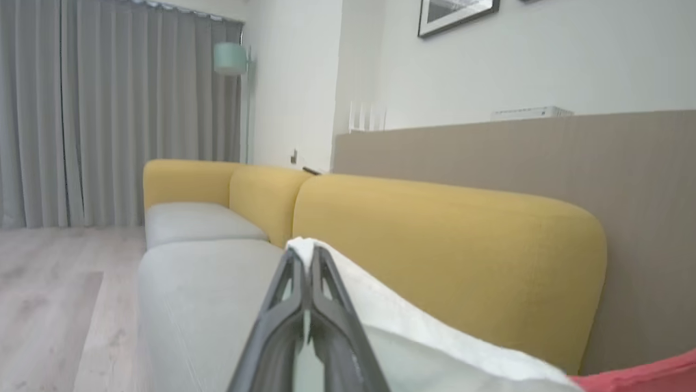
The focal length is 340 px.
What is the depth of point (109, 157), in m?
2.993
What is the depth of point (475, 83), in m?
1.365
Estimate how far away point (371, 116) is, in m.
1.822
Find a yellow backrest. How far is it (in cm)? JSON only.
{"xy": [448, 258], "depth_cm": 79.1}
